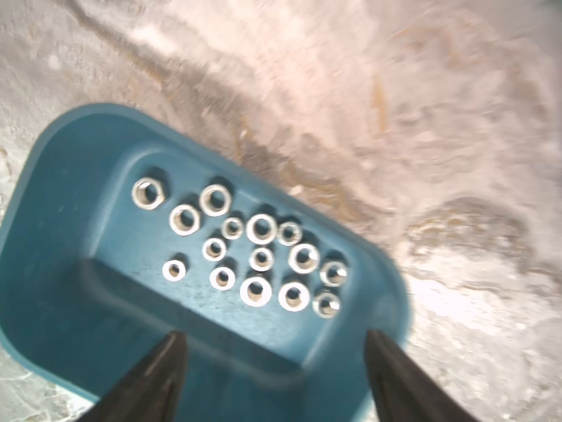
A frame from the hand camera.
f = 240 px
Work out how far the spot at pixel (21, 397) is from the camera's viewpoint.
Looks like 8.4 inches.

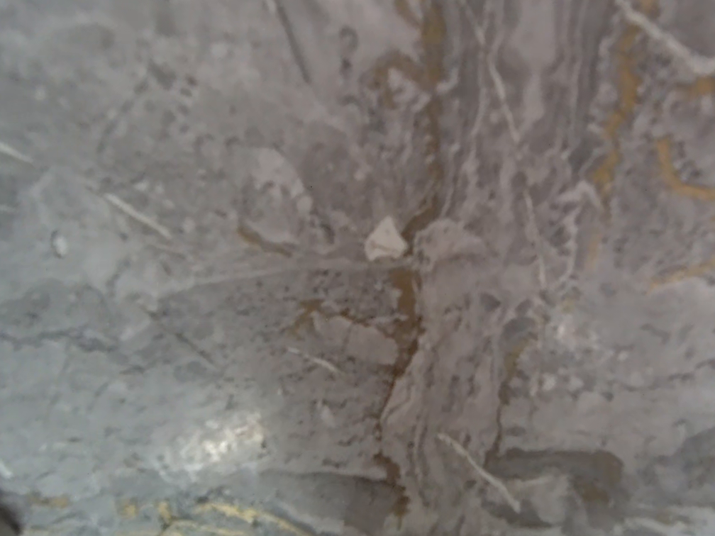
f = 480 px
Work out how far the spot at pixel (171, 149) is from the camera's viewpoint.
Looks like 2.8 inches.

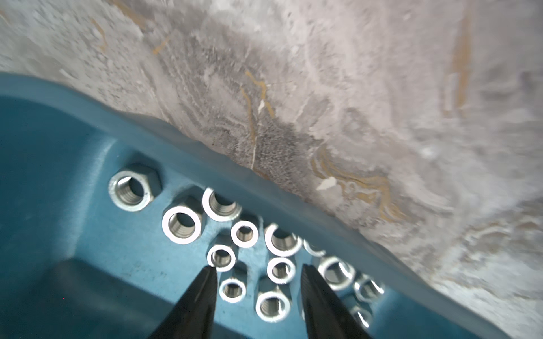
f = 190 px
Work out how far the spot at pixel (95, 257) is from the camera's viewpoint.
Looks like 5.2 inches.

